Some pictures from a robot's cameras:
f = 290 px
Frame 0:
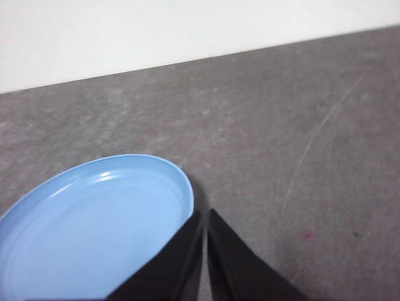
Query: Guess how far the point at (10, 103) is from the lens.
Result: 686 mm.
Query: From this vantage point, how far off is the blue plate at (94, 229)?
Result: 293 mm.
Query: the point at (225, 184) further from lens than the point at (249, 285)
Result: Yes.
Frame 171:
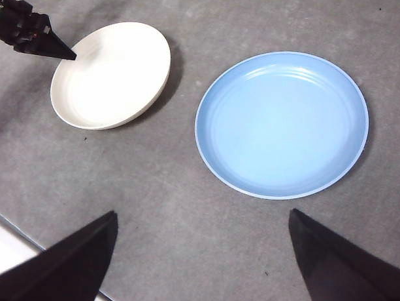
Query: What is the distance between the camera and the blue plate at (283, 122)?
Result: 370 mm.
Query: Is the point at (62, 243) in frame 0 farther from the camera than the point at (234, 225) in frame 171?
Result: No.
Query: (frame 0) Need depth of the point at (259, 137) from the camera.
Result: 376 mm.
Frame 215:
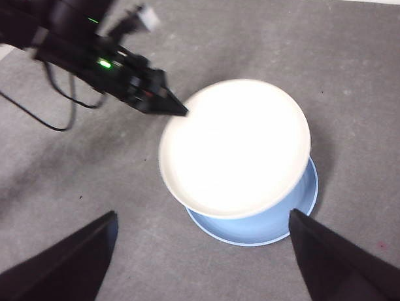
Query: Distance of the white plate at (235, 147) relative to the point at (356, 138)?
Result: 210 mm.
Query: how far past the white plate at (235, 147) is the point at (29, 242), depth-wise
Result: 69 mm.
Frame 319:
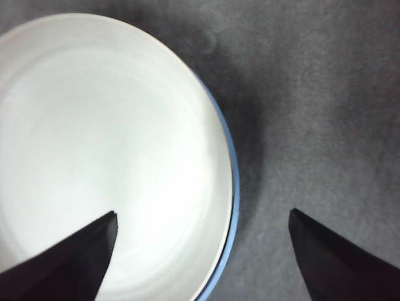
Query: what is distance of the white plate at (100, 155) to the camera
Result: 218 mm.
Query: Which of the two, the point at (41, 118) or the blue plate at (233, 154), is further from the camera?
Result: The point at (41, 118).
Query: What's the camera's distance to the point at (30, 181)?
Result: 228 mm.
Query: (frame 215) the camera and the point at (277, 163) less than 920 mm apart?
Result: Yes.
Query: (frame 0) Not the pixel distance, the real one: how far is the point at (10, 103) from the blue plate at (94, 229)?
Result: 547 mm.
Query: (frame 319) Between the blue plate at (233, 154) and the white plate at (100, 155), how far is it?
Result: 106 mm.
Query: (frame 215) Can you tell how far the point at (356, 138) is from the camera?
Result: 467 mm.
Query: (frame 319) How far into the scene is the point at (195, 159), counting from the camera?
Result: 192 mm.
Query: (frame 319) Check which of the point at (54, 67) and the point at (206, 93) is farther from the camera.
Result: The point at (54, 67).
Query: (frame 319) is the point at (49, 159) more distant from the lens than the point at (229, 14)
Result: Yes.
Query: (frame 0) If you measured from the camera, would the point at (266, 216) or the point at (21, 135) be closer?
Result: The point at (266, 216).
